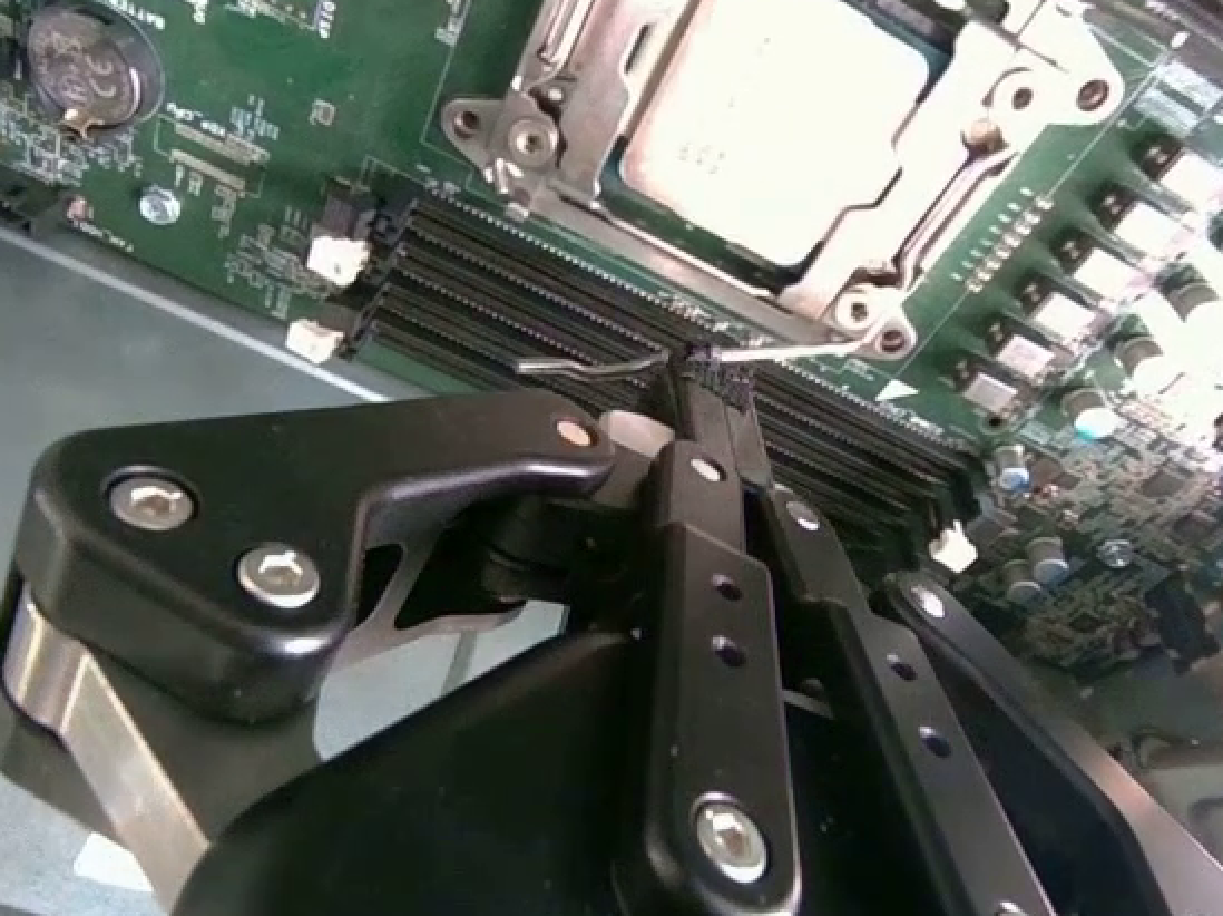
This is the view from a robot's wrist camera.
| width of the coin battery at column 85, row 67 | 0.025 meters |
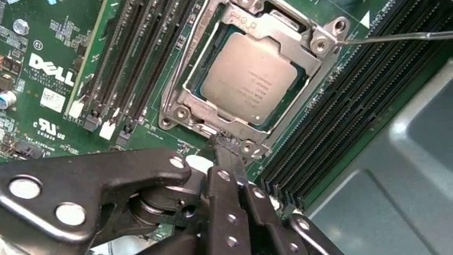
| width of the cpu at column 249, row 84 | 0.043 meters |
